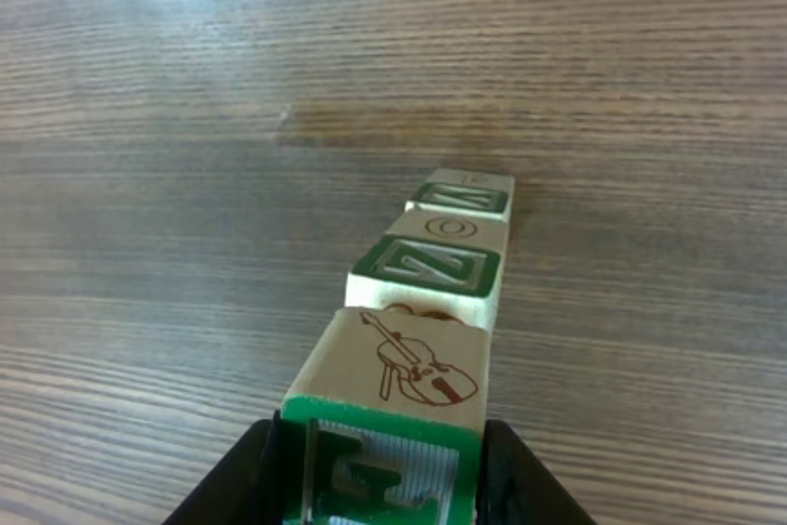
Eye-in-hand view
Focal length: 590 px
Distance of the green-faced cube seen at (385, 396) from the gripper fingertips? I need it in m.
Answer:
0.011 m
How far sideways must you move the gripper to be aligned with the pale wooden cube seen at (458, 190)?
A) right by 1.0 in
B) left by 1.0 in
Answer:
A)
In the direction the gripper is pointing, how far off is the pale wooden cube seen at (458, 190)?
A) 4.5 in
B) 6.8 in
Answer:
A)
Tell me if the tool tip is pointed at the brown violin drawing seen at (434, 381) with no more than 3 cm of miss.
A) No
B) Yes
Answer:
B)
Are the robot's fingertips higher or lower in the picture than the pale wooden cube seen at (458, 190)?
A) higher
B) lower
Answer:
B)
